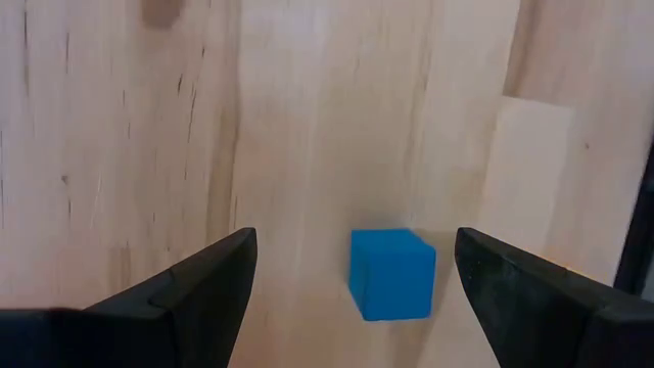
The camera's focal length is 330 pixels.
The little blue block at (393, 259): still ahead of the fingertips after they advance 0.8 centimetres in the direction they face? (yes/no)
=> Yes.
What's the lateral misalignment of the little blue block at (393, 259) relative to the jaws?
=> 1.6 centimetres right.
